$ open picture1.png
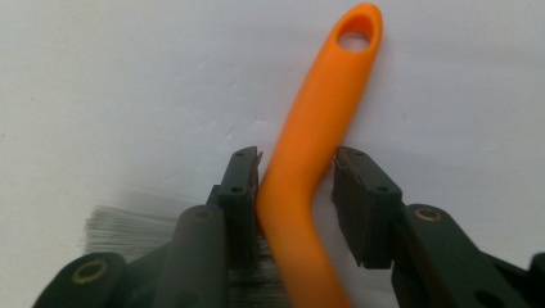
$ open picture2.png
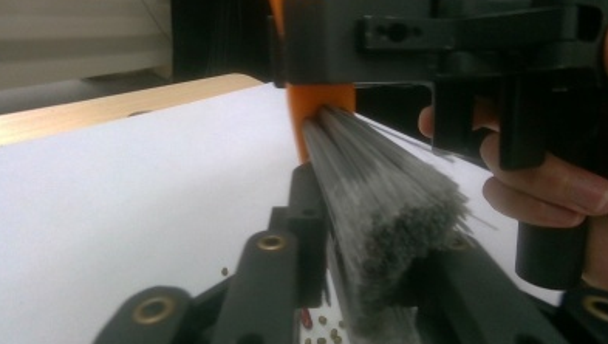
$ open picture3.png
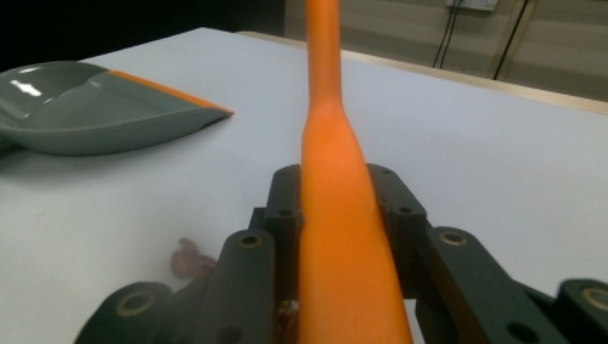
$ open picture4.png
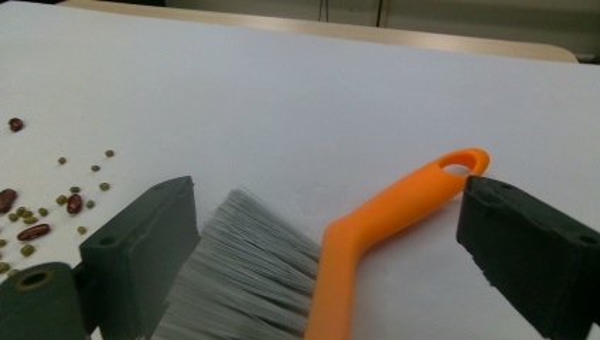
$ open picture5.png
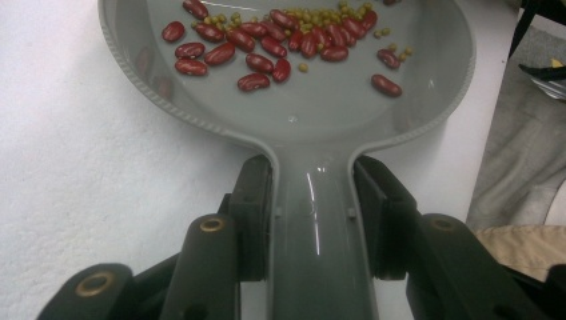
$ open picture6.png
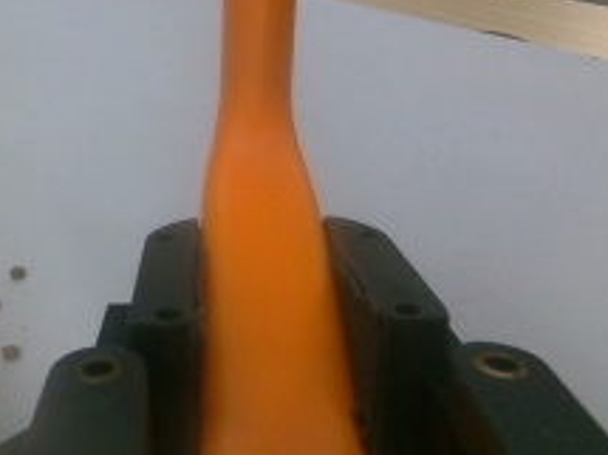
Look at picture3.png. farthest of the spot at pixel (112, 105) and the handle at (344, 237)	The spot at pixel (112, 105)
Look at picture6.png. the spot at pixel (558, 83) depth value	30.5 cm
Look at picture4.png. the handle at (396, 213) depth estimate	15.6 cm
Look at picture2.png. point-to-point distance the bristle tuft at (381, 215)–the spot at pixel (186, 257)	21.3 cm
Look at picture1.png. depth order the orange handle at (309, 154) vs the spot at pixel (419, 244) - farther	The orange handle at (309, 154)
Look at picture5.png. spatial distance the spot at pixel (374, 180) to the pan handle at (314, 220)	2.0 cm
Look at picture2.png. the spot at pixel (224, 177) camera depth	33.5 cm
